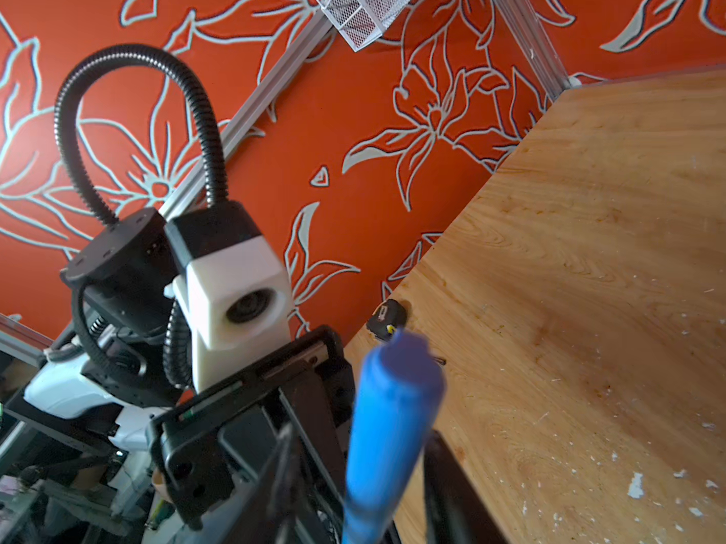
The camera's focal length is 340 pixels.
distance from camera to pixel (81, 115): 52.7 centimetres.
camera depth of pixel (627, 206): 44.9 centimetres.
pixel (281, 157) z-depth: 62.9 centimetres.
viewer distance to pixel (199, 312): 12.1 centimetres.
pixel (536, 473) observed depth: 36.1 centimetres.
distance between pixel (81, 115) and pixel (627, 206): 80.9 centimetres.
